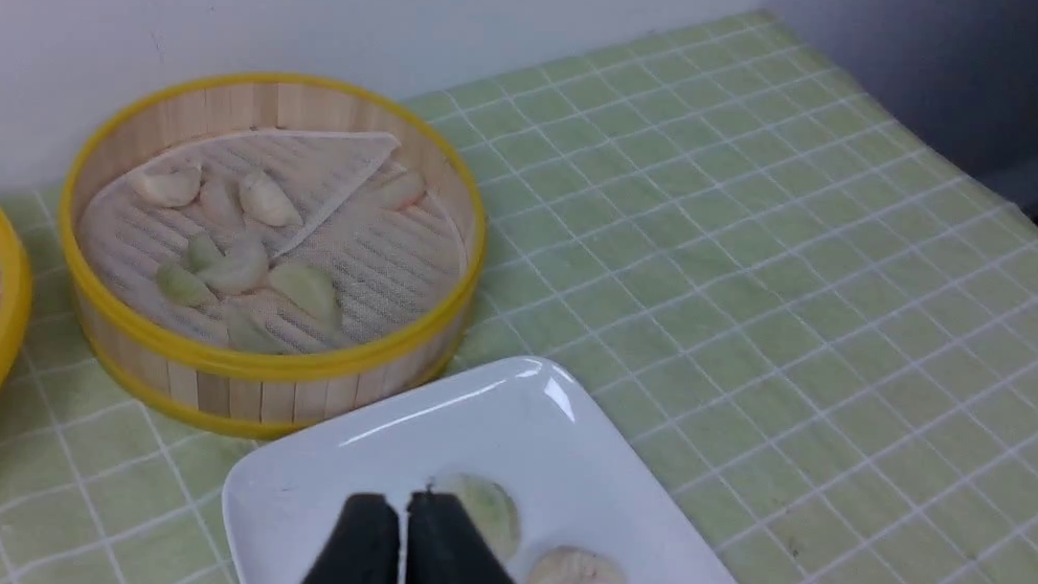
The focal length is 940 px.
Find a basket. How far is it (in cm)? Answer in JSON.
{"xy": [237, 392], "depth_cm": 52.1}
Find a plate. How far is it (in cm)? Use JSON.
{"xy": [505, 424], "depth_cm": 57.0}
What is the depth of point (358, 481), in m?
0.53
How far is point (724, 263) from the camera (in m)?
0.70
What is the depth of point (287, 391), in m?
0.52
